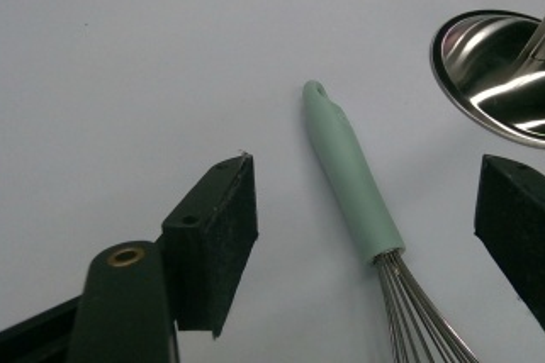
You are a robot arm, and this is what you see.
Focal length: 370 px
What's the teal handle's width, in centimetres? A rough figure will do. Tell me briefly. I'd say 2 centimetres.
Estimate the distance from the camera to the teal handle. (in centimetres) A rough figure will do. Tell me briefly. Depth: 18 centimetres.
